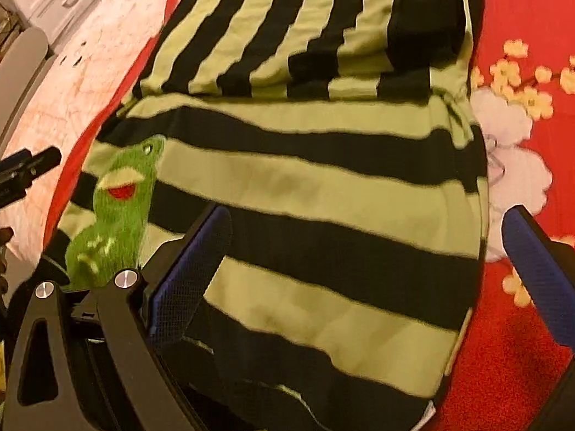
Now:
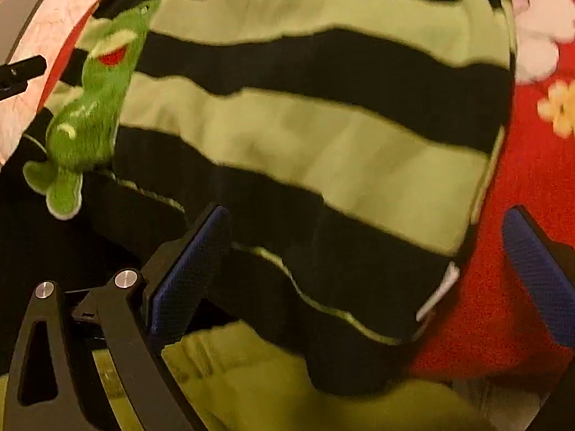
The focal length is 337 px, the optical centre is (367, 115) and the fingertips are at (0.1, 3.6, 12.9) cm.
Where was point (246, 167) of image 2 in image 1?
[265, 331]
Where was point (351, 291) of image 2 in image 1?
[356, 421]
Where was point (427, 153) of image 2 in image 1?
[411, 326]
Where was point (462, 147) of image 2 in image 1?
[438, 327]
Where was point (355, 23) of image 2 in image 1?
[348, 220]
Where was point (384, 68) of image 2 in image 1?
[375, 263]
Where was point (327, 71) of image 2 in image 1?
[327, 260]
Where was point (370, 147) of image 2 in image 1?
[366, 329]
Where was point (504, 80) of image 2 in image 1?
[474, 268]
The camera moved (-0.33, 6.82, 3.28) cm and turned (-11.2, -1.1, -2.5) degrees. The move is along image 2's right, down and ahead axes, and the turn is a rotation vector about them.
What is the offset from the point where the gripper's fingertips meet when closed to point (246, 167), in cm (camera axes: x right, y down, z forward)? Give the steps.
Same point in image 1: (265, 331)
Lens distortion: too large to triangulate
Estimated depth ≈ 16.0 cm
Right of the camera ≈ -6.1 cm
Down from the camera ≈ 2.6 cm
Offset = (right, down, depth) − fingertips = (-6.1, 2.6, 16.0) − (0.1, 3.6, 12.9) = (-6.2, -1.0, 3.1) cm
Between the fingers? no
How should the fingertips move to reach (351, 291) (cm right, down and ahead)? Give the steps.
Same point in image 1: (356, 421)
Lens distortion: too large to triangulate
Estimated depth ≈ 12.6 cm
Right of the camera ≈ -0.7 cm
Down from the camera ≈ 7.3 cm
Offset = (right, down, depth) − fingertips = (-0.7, 7.3, 12.6) − (0.1, 3.6, 12.9) = (-0.8, 3.7, -0.3) cm
Between the fingers? no
